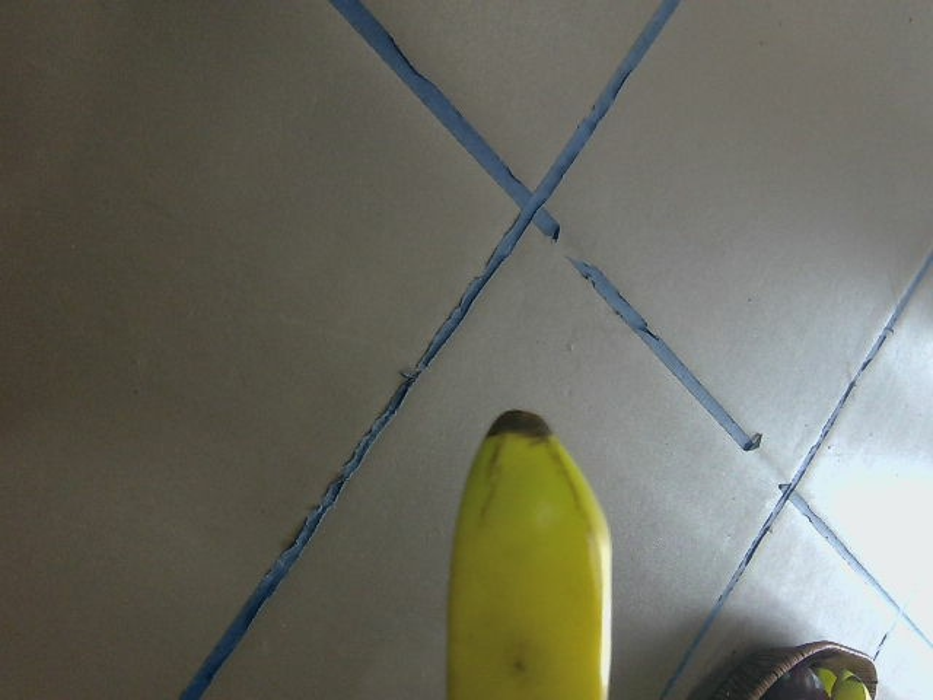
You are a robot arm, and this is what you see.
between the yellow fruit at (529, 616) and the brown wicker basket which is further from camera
The brown wicker basket
